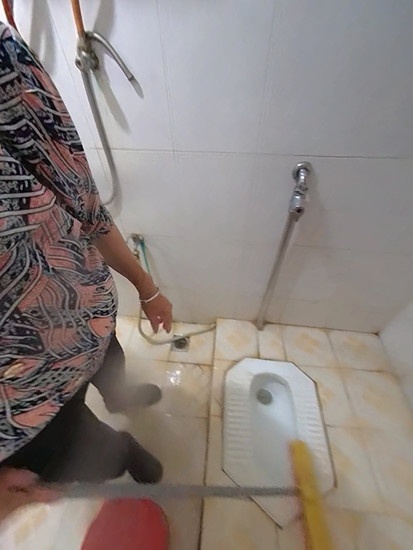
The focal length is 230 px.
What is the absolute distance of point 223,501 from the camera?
0.830 metres

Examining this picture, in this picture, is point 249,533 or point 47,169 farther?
point 249,533

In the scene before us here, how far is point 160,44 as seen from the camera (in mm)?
504

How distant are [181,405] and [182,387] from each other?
8.3cm

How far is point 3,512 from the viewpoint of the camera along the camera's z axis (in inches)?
12.77

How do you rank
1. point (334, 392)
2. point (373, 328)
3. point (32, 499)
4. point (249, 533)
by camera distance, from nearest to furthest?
point (32, 499), point (249, 533), point (334, 392), point (373, 328)

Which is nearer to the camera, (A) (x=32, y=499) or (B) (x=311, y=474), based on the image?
(A) (x=32, y=499)

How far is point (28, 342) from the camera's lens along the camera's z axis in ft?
0.590

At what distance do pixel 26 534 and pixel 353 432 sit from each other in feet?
4.371

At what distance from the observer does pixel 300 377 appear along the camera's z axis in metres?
1.169

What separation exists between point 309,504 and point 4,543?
41.72 inches

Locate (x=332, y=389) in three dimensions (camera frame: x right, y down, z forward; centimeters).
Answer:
(64.1, 58.2, 115.5)

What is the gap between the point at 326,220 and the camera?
0.799 m

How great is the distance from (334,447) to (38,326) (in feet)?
4.162

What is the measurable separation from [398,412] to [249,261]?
3.427ft

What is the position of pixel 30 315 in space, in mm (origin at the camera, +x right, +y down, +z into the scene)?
(-135, 31, 174)

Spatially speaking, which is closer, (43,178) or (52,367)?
(43,178)

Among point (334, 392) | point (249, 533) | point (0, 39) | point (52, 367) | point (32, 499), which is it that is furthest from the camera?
point (334, 392)

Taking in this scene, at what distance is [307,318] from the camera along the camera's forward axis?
1406mm

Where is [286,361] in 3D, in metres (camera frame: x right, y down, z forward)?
(0.430, 0.467, 1.223)

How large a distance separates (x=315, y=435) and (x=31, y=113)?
1.316m

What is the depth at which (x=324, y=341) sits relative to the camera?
1.340m

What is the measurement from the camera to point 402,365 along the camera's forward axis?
123.4cm
